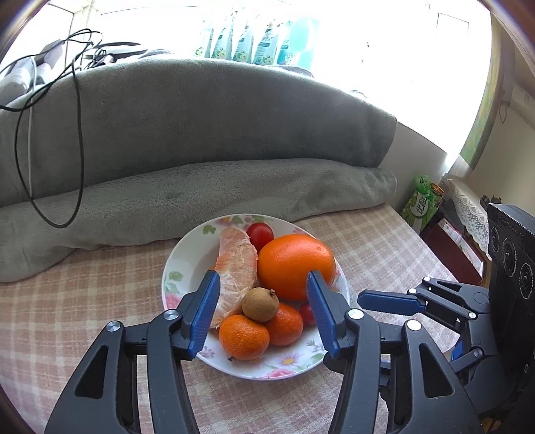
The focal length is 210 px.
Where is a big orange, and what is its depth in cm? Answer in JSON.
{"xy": [296, 265], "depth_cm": 16.8}
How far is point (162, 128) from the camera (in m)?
0.183
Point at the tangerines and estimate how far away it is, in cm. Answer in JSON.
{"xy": [244, 337], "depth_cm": 12.3}
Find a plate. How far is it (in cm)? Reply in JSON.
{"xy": [187, 249], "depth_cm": 19.3}
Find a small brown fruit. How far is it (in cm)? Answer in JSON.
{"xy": [260, 304], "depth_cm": 13.5}
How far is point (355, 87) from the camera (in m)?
1.087
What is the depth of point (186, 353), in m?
0.062
